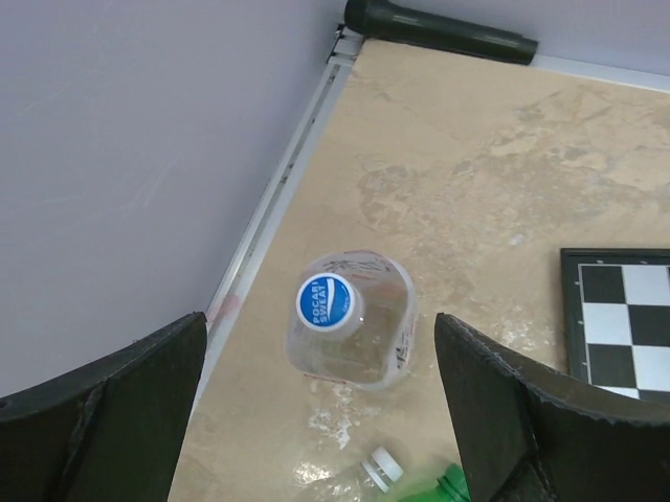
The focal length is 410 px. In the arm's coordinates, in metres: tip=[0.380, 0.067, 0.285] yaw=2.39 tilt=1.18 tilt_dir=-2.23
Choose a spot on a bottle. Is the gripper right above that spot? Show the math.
Bottle: at (350, 335)
Spot straight below the gripper: (350, 342)
Gap right in the image ≈ 0.000 m
Gap up in the image ≈ 0.004 m
Image right, in the arm's axes = (cos(yaw), sin(yaw)) = (cos(2.39), sin(2.39)) = (-0.731, 0.683)
Image up, in the arm's axes = (-sin(yaw), cos(yaw)) = (-0.683, -0.731)
Move = gap right × image right + gap up × image up = 0.000 × (-0.731, 0.683) + 0.004 × (-0.683, -0.731) = (-0.003, -0.003) m
Target = tip + move = (0.380, 0.067) + (-0.003, -0.003) = (0.377, 0.064) m
Distance to move = √((-0.003)² + (-0.003)²) = 0.004 m
Lined up (within 0.02 m)? 0.004 < 0.02, so yes
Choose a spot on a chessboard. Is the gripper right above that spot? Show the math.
Chessboard: at (615, 288)
Spot straight below the gripper: (350, 342)
Gap right in the image ≈ 0.206 m
Gap up in the image ≈ 0.064 m
Image right, in the arm's axes = (cos(yaw), sin(yaw)) = (cos(2.39), sin(2.39)) = (-0.731, 0.683)
Image up, in the arm's axes = (-sin(yaw), cos(yaw)) = (-0.683, -0.731)
Move = gap right × image right + gap up × image up = 0.206 × (-0.731, 0.683) + 0.064 × (-0.683, -0.731) = (-0.194, 0.094) m
Target = tip + move = (0.380, 0.067) + (-0.194, 0.094) = (0.186, 0.161) m
Distance to move = √((-0.194)² + 0.094²) = 0.216 m
Lined up (within 0.02 m)? 0.216 ≥ 0.02, so no
